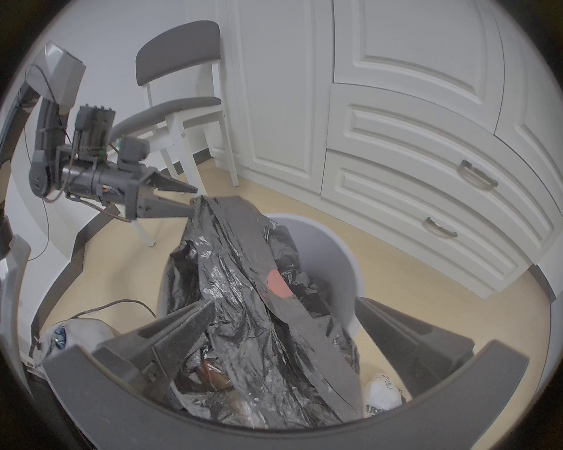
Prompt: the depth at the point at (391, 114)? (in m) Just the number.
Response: 0.248

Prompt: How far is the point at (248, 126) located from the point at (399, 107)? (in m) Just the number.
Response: 0.536

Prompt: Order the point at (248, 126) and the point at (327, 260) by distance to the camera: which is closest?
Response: point at (327, 260)

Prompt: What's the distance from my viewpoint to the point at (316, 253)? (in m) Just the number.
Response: 0.234

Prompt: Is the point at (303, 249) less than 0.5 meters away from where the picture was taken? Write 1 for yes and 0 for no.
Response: 1

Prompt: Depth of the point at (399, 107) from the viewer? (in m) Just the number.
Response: 0.225

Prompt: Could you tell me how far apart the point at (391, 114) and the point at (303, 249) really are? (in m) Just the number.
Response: 0.357

